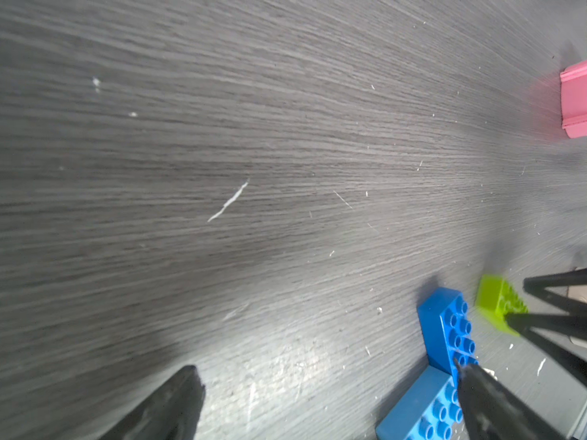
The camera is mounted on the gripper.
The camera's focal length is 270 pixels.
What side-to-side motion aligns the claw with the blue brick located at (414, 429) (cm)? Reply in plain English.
The lateral offset of the blue brick located at (414, 429) from the gripper fingertips is 5.4 cm right.
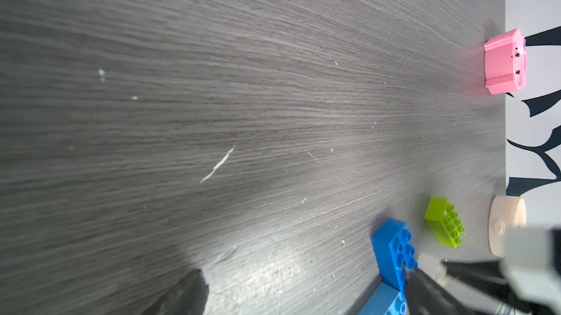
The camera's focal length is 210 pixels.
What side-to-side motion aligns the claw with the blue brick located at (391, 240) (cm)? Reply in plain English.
The lateral offset of the blue brick located at (391, 240) from the gripper fingertips is 7.6 cm right.
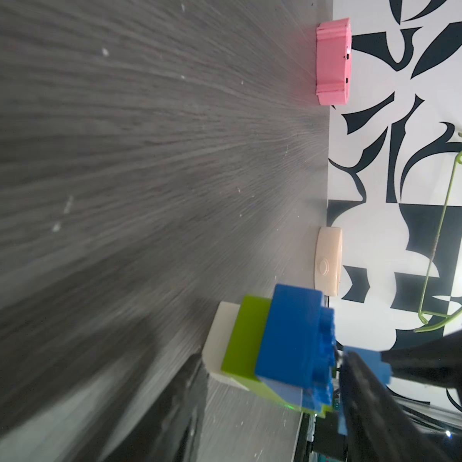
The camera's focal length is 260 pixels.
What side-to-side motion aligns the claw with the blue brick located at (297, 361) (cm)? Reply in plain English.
The lateral offset of the blue brick located at (297, 361) from the gripper fingertips is 1.0 cm right.
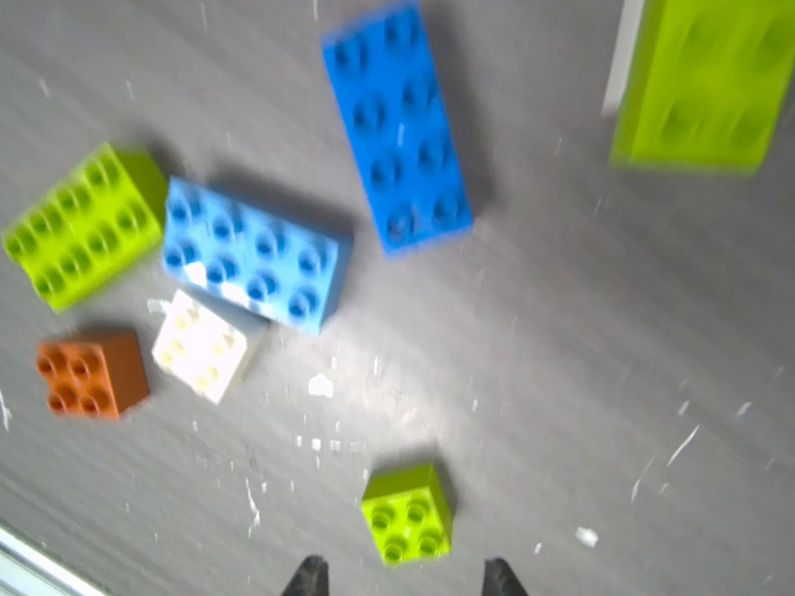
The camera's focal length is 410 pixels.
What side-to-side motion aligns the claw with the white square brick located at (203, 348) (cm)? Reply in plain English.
The lateral offset of the white square brick located at (203, 348) from the gripper fingertips is 9.4 cm left.
